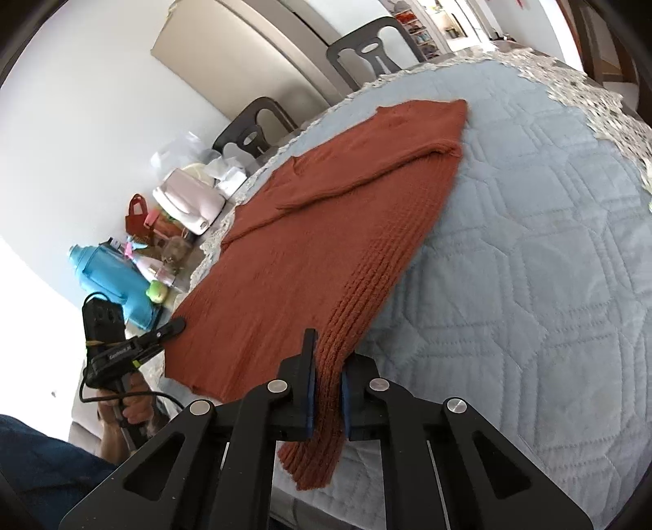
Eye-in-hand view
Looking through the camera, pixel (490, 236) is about 4.7 inches away.
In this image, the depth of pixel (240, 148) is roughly 37.5 inches.
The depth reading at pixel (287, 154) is 20.2 inches.
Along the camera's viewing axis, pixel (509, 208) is 4.6 inches out.
